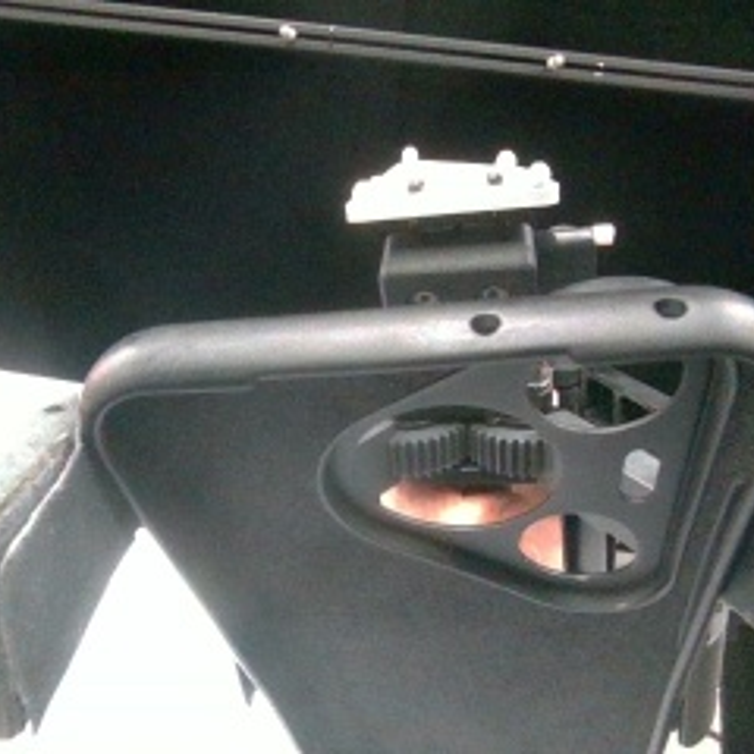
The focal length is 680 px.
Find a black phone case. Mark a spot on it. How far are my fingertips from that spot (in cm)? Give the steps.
Where the fingertips would meet: pixel (406, 416), depth ≈ 11.2 cm
Black phone case: pixel (422, 645), depth ≈ 8.9 cm
Ahead = object depth - fingertip depth = 8.9 - 11.2 = -2.3 cm
Right of the fingertips ≈ 0.0 cm
Down from the fingertips ≈ 2.9 cm
Total distance = √(ahead² + right² + down²) = √((-2.3)² + 0.0² + 2.9²) = 3.7 cm
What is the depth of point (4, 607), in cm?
6.5
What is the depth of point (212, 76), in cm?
117.3
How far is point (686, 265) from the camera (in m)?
1.167
